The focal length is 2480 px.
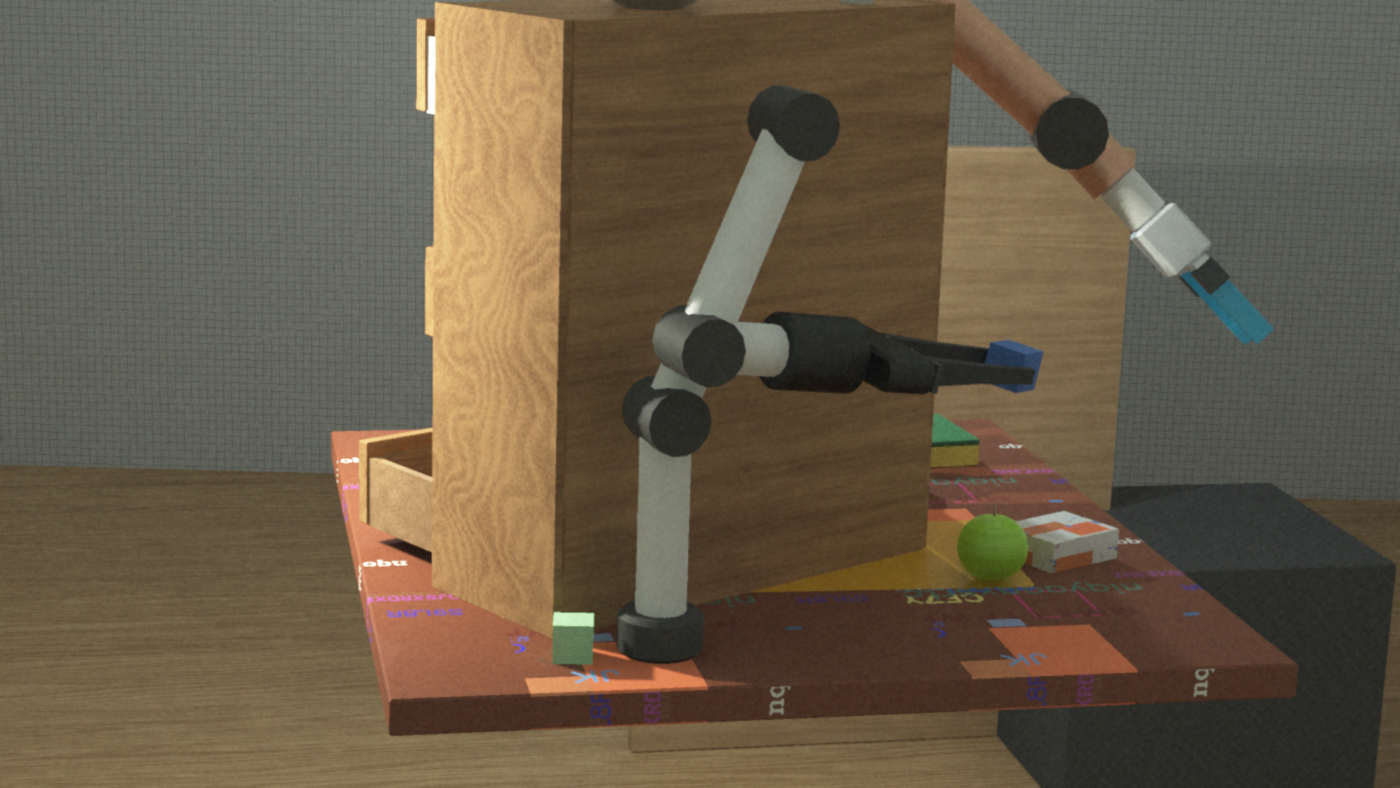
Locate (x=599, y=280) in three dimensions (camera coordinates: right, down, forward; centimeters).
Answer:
(-8.0, -9.0, 196.5)

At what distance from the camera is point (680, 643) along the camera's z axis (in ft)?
6.422

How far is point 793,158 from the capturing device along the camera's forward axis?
1908mm

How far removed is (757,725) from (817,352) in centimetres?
238.5

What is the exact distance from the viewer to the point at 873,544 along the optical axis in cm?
223.9

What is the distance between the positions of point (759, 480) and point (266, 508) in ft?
11.717

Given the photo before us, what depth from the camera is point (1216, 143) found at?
5.692 m

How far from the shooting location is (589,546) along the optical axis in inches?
79.25

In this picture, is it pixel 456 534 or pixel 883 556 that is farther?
pixel 883 556

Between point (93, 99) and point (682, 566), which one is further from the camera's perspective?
point (93, 99)

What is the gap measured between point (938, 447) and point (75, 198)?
3.581 meters

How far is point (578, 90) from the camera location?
6.277ft

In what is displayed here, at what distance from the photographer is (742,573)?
2.135m

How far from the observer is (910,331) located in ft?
7.269

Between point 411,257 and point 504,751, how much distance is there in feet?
6.002

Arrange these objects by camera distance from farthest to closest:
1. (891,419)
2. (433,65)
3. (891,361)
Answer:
(891,419), (433,65), (891,361)

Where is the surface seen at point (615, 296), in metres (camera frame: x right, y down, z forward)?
(-0.067, -0.078, 1.979)
